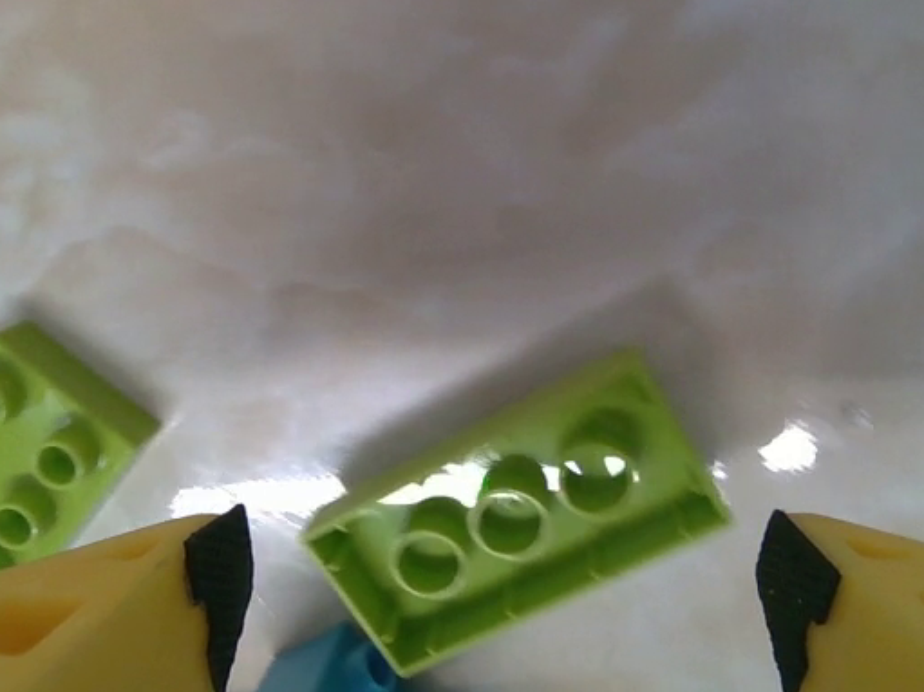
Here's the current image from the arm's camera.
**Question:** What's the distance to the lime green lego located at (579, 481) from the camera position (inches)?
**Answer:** 4.6 in

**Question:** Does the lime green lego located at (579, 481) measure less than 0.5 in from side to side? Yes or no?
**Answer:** no

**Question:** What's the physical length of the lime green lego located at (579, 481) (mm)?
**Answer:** 65 mm

